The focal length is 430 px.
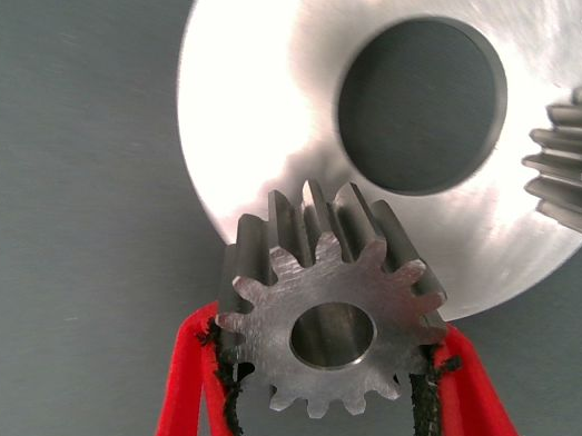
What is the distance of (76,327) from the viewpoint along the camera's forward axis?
138 millimetres

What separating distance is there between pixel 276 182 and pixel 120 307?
6.6 cm

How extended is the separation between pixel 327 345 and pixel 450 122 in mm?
80

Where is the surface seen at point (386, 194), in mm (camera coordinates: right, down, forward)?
(28, -7, 128)

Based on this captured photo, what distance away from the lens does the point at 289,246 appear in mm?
75

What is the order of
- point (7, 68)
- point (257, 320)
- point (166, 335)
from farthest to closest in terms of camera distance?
point (166, 335)
point (7, 68)
point (257, 320)

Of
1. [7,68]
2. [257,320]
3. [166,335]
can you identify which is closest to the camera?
[257,320]

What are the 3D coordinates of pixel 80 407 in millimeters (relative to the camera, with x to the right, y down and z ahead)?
(-73, 66, 147)

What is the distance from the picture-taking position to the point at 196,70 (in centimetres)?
11.3

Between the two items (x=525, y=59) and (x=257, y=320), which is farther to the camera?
(x=525, y=59)

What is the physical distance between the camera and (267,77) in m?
0.115

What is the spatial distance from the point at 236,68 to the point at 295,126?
22 millimetres

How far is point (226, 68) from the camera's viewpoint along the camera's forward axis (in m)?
0.114

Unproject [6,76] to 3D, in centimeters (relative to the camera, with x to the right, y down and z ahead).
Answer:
(-7.9, -4.0, 11.7)

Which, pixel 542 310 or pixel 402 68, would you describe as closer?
pixel 402 68

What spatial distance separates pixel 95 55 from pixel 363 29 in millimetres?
73

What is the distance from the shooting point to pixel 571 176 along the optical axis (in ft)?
0.368

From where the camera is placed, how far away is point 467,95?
0.127 m

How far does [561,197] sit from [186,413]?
0.351 feet

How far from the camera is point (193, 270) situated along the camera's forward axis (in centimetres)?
13.6

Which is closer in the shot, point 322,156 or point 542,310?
point 322,156

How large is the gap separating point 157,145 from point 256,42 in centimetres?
4.0

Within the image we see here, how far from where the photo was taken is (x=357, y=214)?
8.2cm
